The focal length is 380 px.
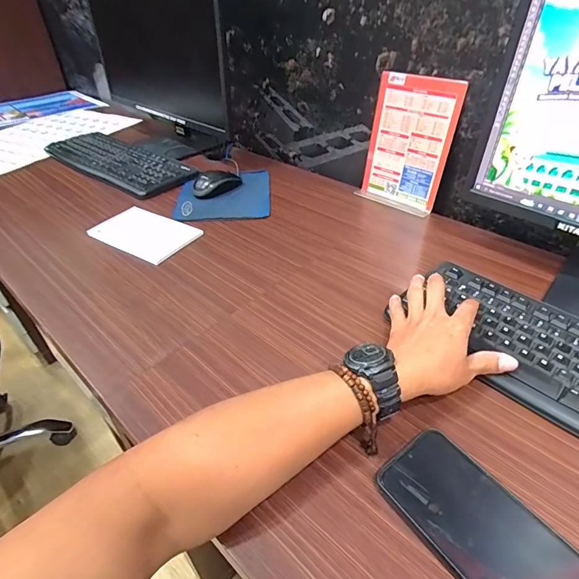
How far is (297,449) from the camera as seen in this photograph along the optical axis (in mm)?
299

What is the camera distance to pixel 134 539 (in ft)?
0.792

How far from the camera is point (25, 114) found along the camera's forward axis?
1309mm

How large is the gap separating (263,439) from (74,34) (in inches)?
69.95

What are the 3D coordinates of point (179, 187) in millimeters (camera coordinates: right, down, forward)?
(-233, -216, 809)

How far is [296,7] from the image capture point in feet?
2.379

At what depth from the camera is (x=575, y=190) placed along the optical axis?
0.466m

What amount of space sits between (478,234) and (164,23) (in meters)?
1.071

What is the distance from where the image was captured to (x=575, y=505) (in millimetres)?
312

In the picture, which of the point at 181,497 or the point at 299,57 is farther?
the point at 299,57

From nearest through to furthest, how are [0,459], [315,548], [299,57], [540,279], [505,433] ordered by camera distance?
[315,548], [505,433], [540,279], [299,57], [0,459]

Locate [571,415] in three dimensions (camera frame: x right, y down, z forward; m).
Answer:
(0.265, 0.119, 0.359)

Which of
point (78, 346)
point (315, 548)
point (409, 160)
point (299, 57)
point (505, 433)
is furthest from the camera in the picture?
point (299, 57)

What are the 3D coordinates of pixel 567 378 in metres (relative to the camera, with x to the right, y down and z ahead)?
(0.278, 0.089, 0.382)

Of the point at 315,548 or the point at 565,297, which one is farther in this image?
the point at 565,297

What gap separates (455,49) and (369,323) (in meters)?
0.436

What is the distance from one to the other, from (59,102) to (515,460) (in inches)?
67.32

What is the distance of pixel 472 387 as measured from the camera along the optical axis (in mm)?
396

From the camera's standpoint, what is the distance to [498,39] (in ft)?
1.755

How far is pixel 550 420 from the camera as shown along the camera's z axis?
0.366 metres

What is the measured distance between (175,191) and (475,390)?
67.2 cm

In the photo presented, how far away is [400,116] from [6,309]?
1361mm

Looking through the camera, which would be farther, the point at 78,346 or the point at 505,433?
the point at 78,346
